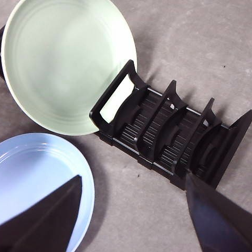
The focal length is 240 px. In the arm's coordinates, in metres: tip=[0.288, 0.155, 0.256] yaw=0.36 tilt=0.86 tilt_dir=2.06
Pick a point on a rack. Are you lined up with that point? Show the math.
Rack: pixel (170, 136)
Spot straight below the gripper: (155, 223)
Gap right in the image ≈ 0.029 m
Gap up in the image ≈ 0.119 m
Image right, in the arm's axes = (cos(yaw), sin(yaw)) = (cos(0.36), sin(0.36)) = (0.936, 0.352)
Image up, in the arm's axes = (-sin(yaw), cos(yaw)) = (-0.352, 0.936)
Move = gap right * image right + gap up * image up = 0.029 * (0.936, 0.352) + 0.119 * (-0.352, 0.936) = (-0.015, 0.122) m
Target = tip + move = (0.288, 0.155) + (-0.015, 0.122) = (0.273, 0.277) m
Length of the move = sqrt((-0.015)^2 + 0.122^2) = 0.123 m
Lined up (within 0.02 m)? 0.123 >= 0.02, so no
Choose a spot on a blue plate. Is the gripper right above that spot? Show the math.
Blue plate: pixel (13, 184)
Spot straight below the gripper: (155, 223)
Gap right in the image ≈ -0.211 m
Gap up in the image ≈ 0.055 m
Image right, in the arm's axes = (cos(yaw), sin(yaw)) = (cos(0.36), sin(0.36)) = (0.936, 0.352)
Image up, in the arm's axes = (-sin(yaw), cos(yaw)) = (-0.352, 0.936)
Move = gap right * image right + gap up * image up = -0.211 * (0.936, 0.352) + 0.055 * (-0.352, 0.936) = (-0.217, -0.023) m
Target = tip + move = (0.288, 0.155) + (-0.217, -0.023) = (0.071, 0.132) m
Length of the move = sqrt((-0.217)^2 + (-0.023)^2) = 0.218 m
Lined up (within 0.02 m)? 0.218 >= 0.02, so no
